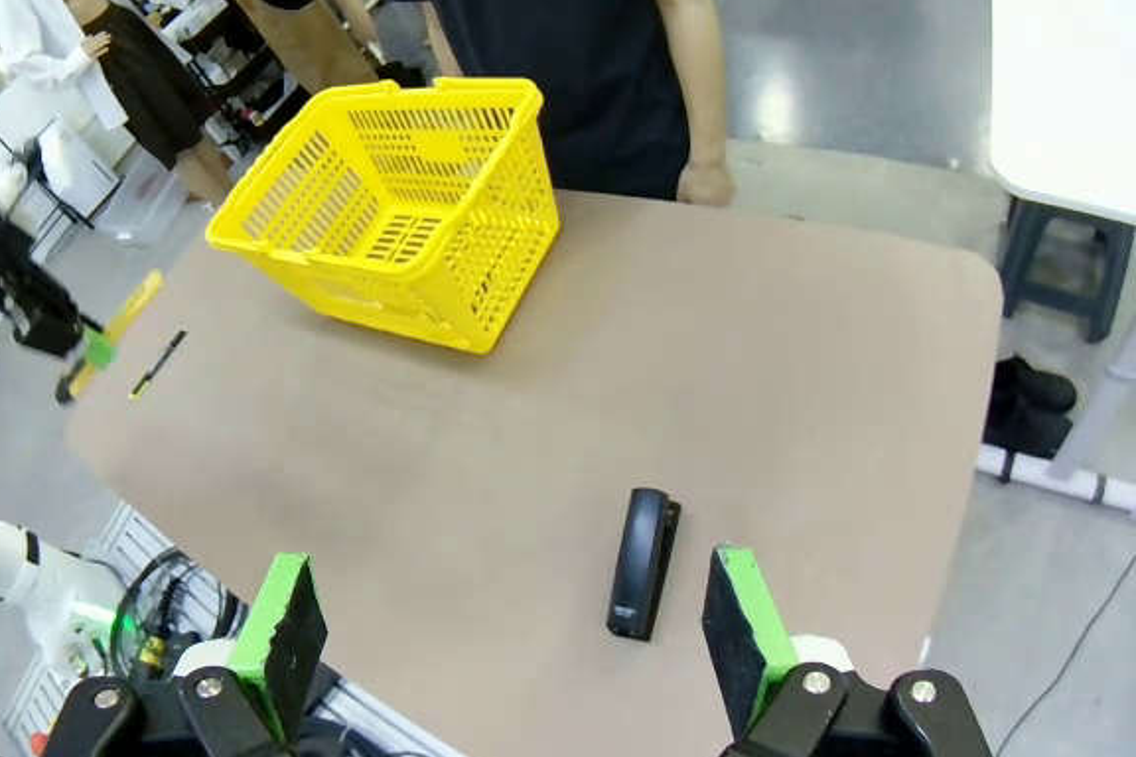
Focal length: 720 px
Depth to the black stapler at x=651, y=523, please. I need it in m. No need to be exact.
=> about 0.53 meters
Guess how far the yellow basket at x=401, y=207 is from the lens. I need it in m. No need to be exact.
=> about 0.95 meters
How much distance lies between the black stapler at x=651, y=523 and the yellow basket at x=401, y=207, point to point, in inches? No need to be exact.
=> about 23 inches
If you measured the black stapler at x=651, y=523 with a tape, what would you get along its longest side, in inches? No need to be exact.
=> about 5 inches
